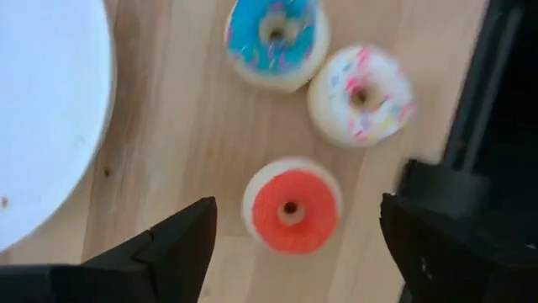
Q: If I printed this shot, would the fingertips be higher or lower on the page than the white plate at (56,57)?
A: Lower
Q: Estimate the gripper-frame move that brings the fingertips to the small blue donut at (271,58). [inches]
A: Left by 0.4 inches; up by 2.1 inches; forward by 1.2 inches
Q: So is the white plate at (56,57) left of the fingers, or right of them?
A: Left
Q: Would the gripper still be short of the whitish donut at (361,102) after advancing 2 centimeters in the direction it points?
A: Yes
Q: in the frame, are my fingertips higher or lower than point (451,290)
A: Higher
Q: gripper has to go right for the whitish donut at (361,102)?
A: Yes
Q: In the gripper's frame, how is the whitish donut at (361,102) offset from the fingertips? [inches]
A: Right by 1.4 inches; up by 1.3 inches; forward by 1.5 inches
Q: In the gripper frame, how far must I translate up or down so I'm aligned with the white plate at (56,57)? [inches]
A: Up by 2.2 inches
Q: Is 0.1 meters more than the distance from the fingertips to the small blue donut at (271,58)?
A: Yes
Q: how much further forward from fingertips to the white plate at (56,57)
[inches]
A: Around 1.2 inches
